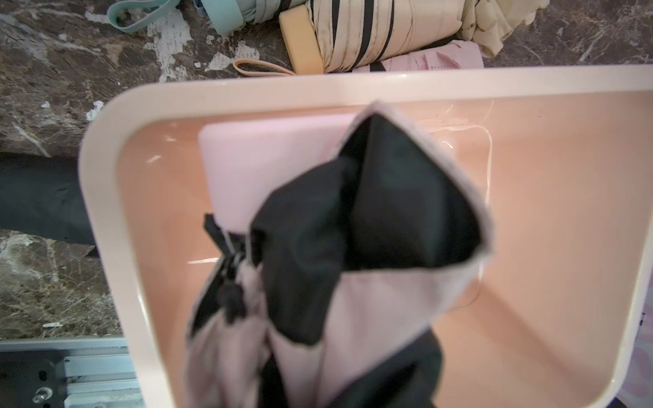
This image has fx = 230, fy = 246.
Can you tell how far point (260, 70) is from the camera (inches)? Return JSON. -> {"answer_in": 8.3}
Which of point (529, 92) and point (469, 30) is at the greater distance from the camera? Return JSON. -> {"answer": "point (469, 30)"}
depth of point (369, 331)
Give it in inches. Return JSON. -> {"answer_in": 2.0}
Give me the range from the camera to point (65, 344). Give it in inches. Return JSON. -> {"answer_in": 8.9}
Looking at this photo, what's the depth of point (100, 168) (inches)? Return JSON. -> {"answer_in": 3.1}
What is the distance between the camera and point (95, 333) (inches)? Return JSON. -> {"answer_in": 9.0}
Could you tell me how far apart point (469, 30) and point (260, 70) really are (inches)? Return JSON. -> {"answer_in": 7.6}
